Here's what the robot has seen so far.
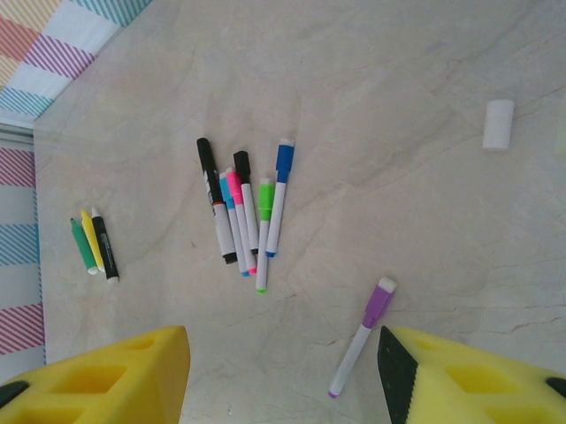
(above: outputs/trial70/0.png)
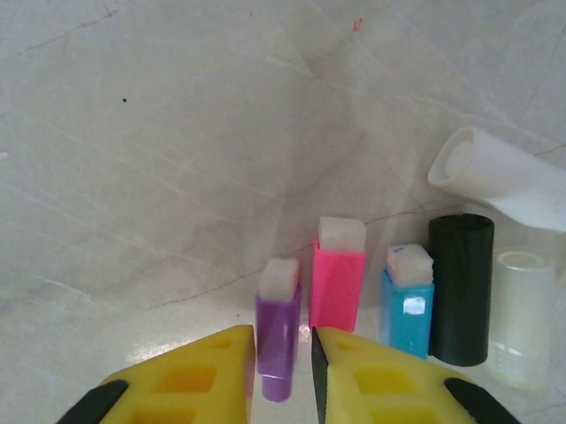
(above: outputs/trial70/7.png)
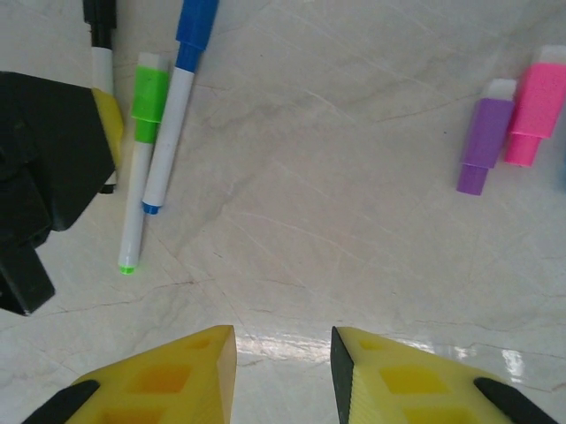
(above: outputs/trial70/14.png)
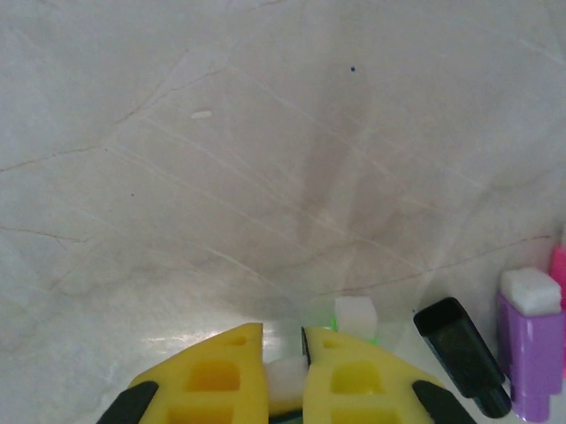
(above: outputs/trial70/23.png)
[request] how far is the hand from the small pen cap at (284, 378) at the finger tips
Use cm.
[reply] About 2.1 cm
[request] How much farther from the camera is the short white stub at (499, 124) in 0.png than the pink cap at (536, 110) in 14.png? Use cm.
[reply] 10.7 cm
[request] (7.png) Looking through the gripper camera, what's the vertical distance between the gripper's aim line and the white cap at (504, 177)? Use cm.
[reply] Up 4.6 cm
